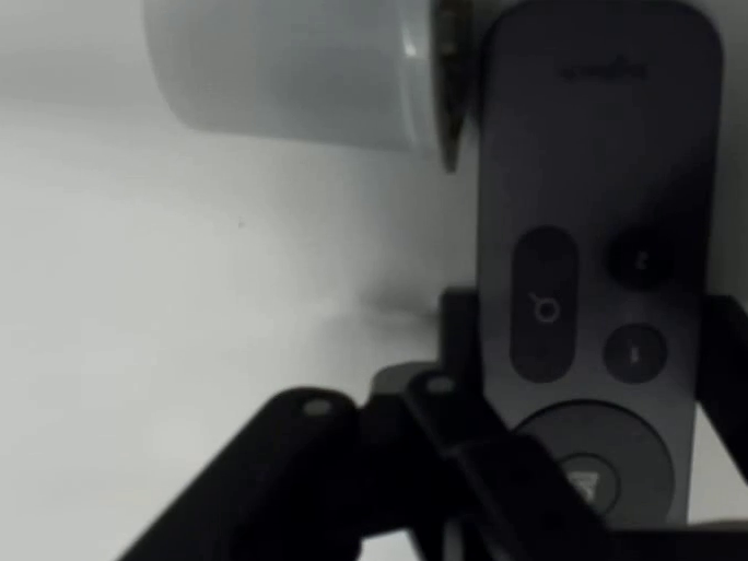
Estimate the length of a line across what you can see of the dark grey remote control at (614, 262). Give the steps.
True size ≈ 4.4 cm
Endpoints: (479, 255), (704, 268)
Size in pixels = √((704 − 479)² + (268 − 255)²) = 225 px
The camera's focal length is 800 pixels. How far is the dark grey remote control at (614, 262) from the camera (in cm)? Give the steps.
Distance = focal length × true size / size in pixels = 800 × 4.4 / 225 = 15.6 cm
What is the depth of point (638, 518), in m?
0.167
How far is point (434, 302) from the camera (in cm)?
17.3
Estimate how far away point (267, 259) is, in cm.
17.0
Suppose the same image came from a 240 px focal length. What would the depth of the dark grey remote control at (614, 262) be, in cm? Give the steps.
Distance = focal length × true size / size in pixels = 240 × 4.4 / 225 = 4.7 cm
